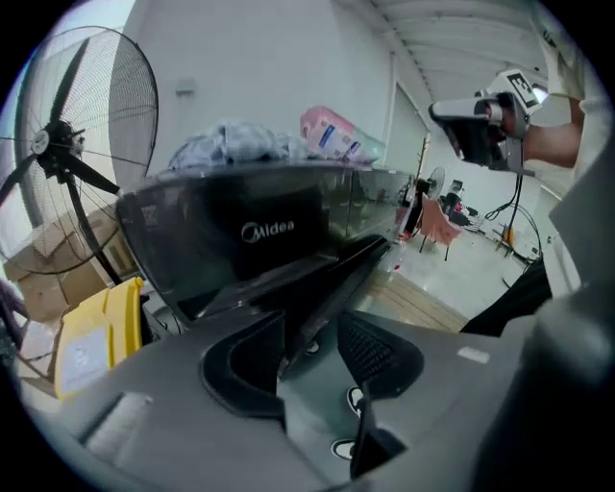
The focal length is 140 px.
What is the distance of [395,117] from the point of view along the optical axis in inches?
61.33

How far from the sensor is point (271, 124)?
0.670 metres

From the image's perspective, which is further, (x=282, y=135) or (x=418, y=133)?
(x=418, y=133)

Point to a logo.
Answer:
(273, 230)

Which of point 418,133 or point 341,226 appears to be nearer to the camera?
point 341,226

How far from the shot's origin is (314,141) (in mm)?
365

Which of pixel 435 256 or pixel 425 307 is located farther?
pixel 435 256

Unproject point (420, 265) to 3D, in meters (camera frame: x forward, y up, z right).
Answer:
(1.735, -0.321, 1.546)

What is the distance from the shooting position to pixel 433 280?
1.505 meters

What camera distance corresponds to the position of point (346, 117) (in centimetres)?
93.9

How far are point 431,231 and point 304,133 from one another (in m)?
2.327

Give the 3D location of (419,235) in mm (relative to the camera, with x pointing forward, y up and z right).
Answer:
(2442, 135, 2137)

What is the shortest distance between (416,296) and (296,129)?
171.8 centimetres

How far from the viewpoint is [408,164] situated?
2.547 meters

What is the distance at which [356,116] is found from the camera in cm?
99.3

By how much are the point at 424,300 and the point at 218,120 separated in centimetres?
203.4

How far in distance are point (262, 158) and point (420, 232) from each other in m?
2.611

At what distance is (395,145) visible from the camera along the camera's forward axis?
6.175 ft
